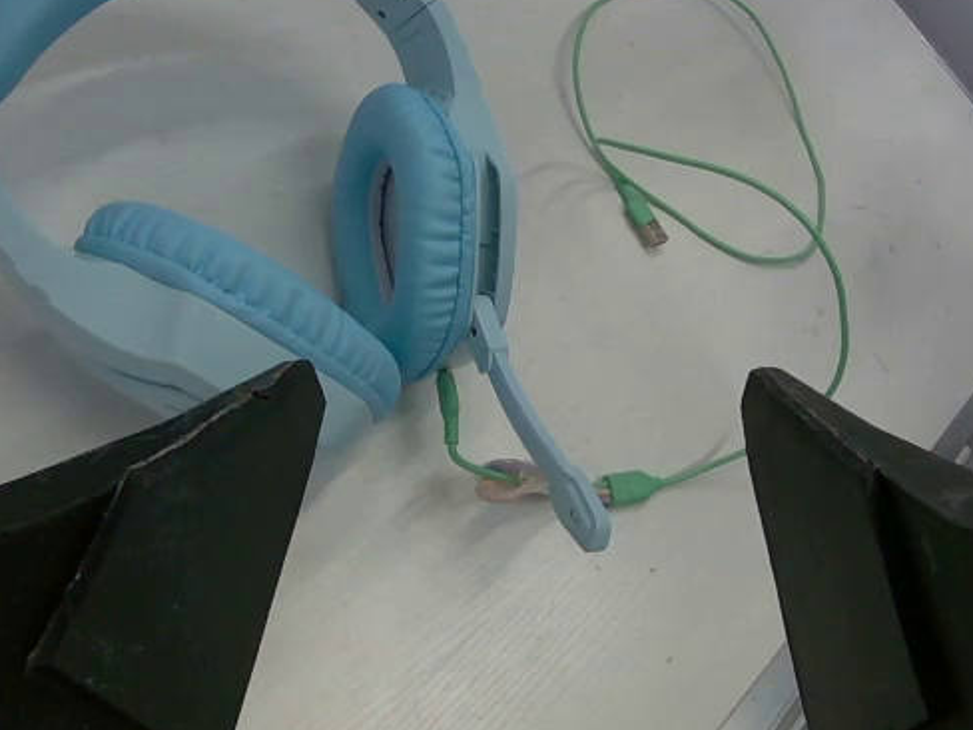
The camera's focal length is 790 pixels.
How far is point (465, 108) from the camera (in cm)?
31.0
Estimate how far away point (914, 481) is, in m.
0.09
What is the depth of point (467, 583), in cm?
31.6
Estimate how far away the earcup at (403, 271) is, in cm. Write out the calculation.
Real size ≈ 11.3 cm
Opposite edges: (403, 86), (403, 377)
Apparent size = 377 - 86 = 291 px
Distance = focal length × real size / apparent size = 790 × 11.3 / 291 = 30.7 cm
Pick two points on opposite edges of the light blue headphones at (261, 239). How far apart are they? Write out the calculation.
Real size ≈ 16.5 cm
Opposite edges: (31, 303), (511, 170)
Apparent size = √((511 - 31)² + (303 - 170)²) = 498 px
